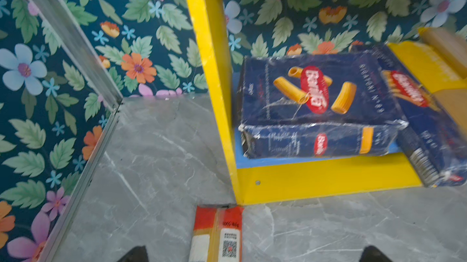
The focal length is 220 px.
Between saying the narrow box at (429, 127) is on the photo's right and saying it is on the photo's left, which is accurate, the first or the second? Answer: The first
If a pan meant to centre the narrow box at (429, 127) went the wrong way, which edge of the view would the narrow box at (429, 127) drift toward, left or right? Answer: Right
